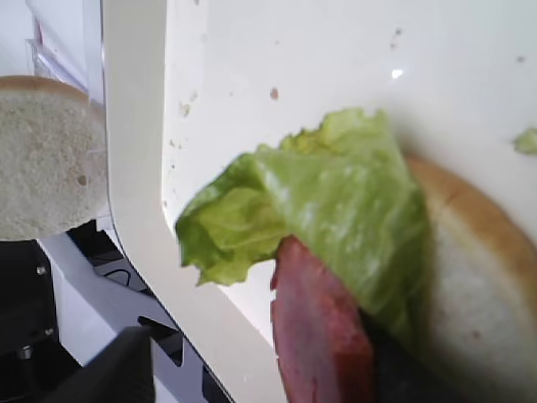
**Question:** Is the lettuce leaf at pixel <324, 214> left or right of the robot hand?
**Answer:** Right!

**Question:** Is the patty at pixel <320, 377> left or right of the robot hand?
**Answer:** Right!

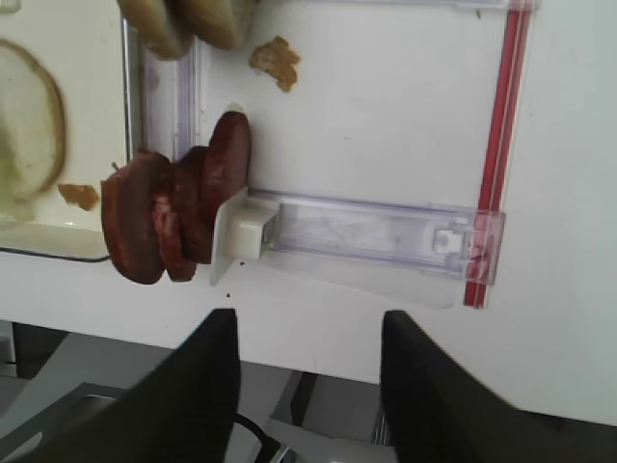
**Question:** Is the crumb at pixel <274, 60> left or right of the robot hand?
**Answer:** Left!

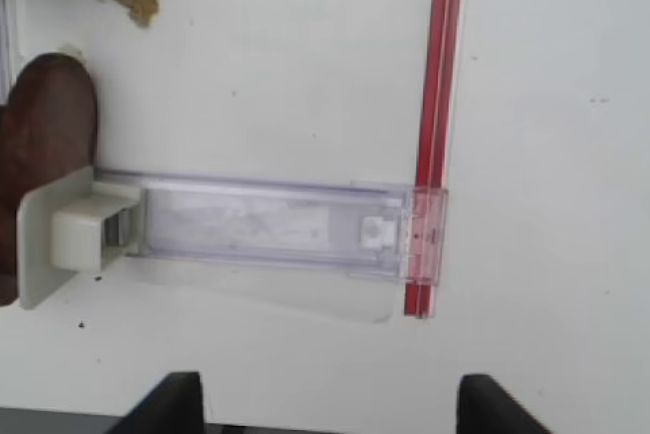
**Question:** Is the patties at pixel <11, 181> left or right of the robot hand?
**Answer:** Left!

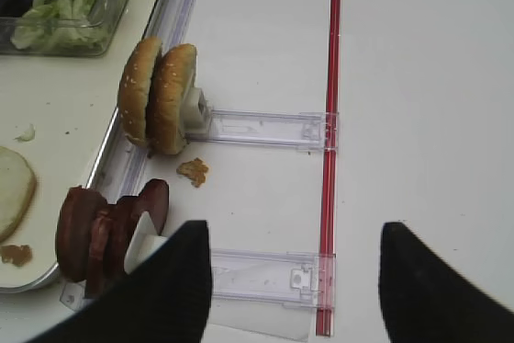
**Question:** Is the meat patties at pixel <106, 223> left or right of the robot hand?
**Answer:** Left!

